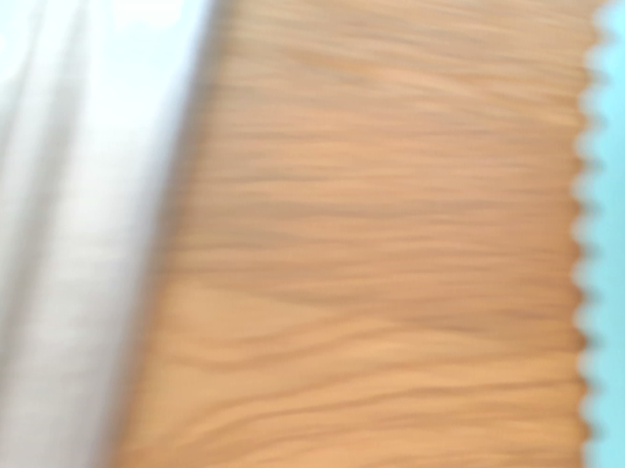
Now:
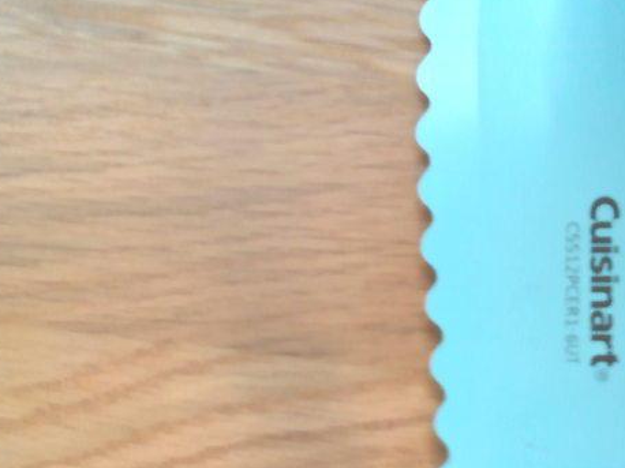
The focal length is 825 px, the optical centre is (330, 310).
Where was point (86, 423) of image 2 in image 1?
[284, 370]
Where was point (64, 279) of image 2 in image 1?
[276, 260]
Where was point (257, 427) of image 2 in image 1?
[411, 384]
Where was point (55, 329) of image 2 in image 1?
[266, 297]
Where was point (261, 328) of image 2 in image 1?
[420, 310]
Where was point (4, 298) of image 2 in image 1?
[230, 270]
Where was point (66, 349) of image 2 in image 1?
[273, 313]
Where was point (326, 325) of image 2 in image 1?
[470, 312]
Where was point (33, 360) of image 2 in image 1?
[248, 319]
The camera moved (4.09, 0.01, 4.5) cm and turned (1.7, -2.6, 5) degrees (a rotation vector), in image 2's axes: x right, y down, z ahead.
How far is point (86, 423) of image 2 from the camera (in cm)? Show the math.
Same point in image 1: (284, 370)
Lens distortion: small
Corrected for the turn = (284, 370) rotated by (-1.7, 2.6, -5) degrees = (328, 397)
Disparity in x = 328 - 86 = 242 px
Pixels from centre = 328 - 330 = -2 px
Depth = (focal length * move right - pixels from centre * move ahead) / disparity = (825 * 4.09 - (-2) * 4.5) / 242 = (3374.25 - (-9)) / 242 = 3383.25 / 242 = 14.0 cm
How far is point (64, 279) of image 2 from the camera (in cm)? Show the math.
Same point in image 1: (276, 260)
Lens distortion: small
Corrected for the turn = (276, 260) rotated by (-1.7, 2.6, -5) degrees = (310, 288)
Disparity in x = 310 - 64 = 246 px
Pixels from centre = 310 - 330 = -20 px
Depth = (focal length * move right - pixels from centre * move ahead) / disparity = (825 * 4.09 - (-20) * 4.5) / 246 = (3374.25 - (-90)) / 246 = 3464.25 / 246 = 14.1 cm
